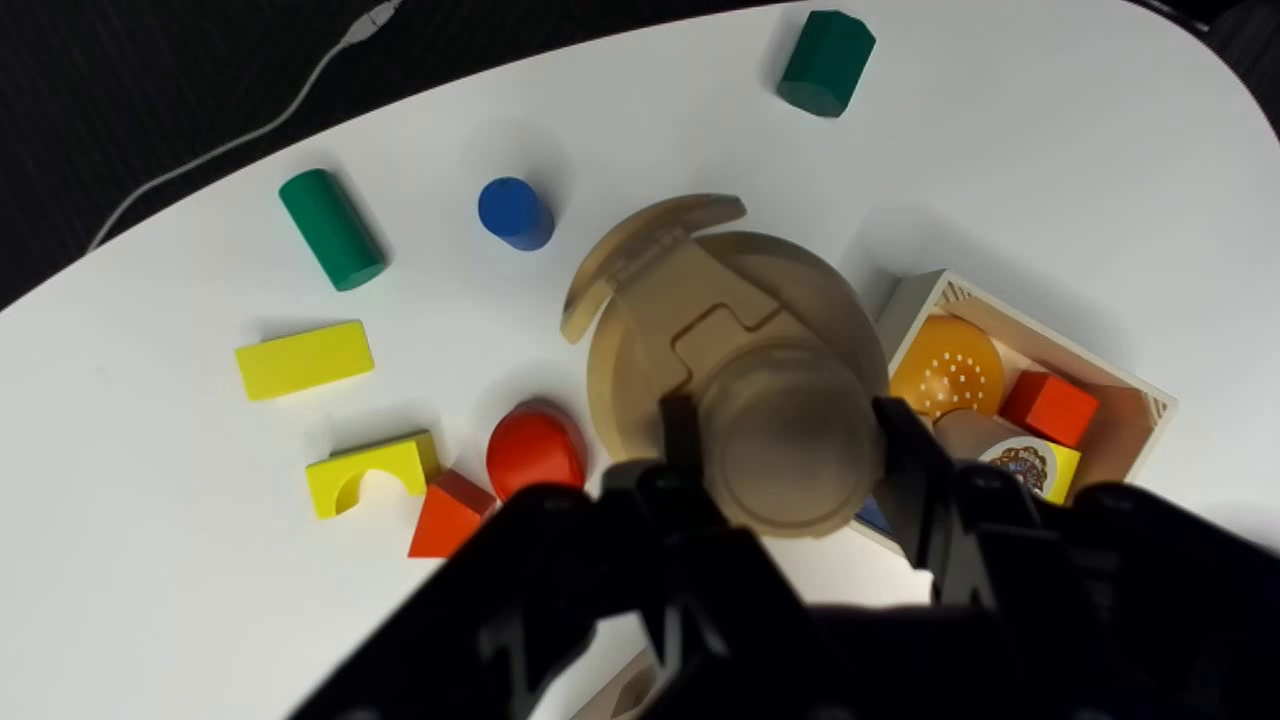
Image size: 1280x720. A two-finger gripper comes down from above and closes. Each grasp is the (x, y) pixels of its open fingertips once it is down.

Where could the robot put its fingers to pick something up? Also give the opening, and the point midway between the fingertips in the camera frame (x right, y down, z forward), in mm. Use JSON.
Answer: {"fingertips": [[290, 317], [315, 407]], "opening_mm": 52, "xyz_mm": [-190, 0, 407]}

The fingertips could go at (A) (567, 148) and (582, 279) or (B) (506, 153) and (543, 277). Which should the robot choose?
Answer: B

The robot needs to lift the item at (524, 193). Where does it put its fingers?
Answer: [[487, 254], [551, 181]]

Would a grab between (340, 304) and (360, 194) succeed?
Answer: No

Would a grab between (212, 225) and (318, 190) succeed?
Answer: No

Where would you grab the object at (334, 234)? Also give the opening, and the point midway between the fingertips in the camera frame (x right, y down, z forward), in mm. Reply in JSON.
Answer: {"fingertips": [[300, 255], [378, 208]], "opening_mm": 50, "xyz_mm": [-168, -71, 402]}

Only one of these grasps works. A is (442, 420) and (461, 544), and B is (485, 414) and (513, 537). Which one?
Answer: A

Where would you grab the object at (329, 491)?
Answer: [[387, 423], [425, 564]]

